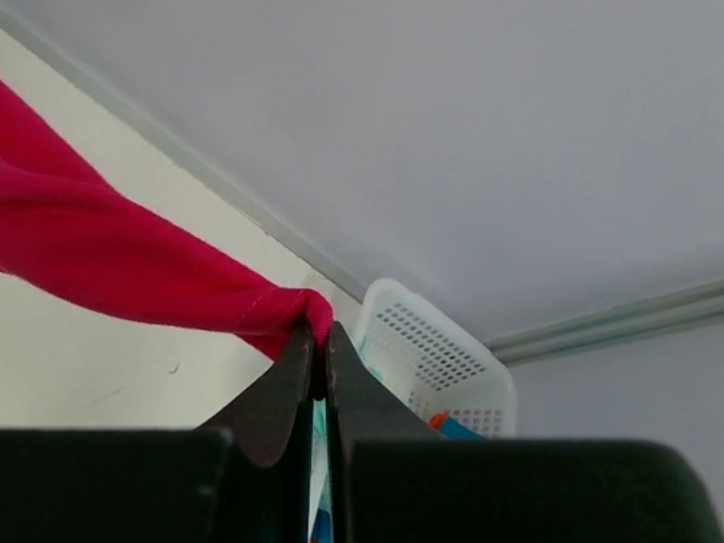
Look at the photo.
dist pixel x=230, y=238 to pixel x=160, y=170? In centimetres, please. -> 10.6 cm
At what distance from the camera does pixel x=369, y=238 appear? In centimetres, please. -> 68.1 cm
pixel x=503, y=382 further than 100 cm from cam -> no
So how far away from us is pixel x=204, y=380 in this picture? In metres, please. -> 0.558 m
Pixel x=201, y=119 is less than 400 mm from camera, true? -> no
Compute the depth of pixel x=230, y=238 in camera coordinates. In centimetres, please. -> 63.3 cm
